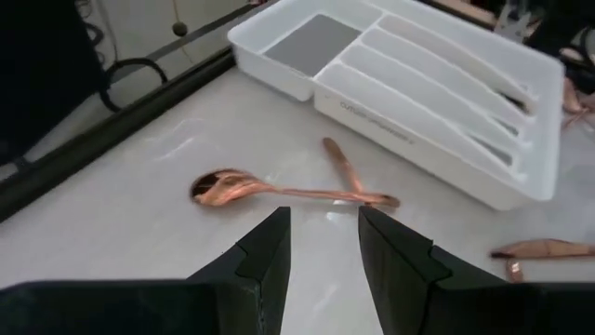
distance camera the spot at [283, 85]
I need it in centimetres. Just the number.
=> 37.1
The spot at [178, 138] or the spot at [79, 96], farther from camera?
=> spot at [79, 96]
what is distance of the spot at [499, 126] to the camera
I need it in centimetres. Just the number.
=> 37.2
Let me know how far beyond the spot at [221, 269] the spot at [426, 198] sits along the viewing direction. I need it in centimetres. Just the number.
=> 26.0
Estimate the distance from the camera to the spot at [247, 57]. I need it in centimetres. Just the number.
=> 36.8
